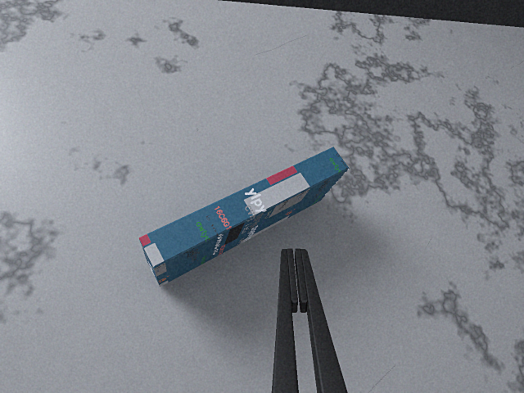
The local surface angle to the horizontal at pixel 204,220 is 0°.
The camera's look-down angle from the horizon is 63°.
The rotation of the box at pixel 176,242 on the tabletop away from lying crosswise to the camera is 32°.
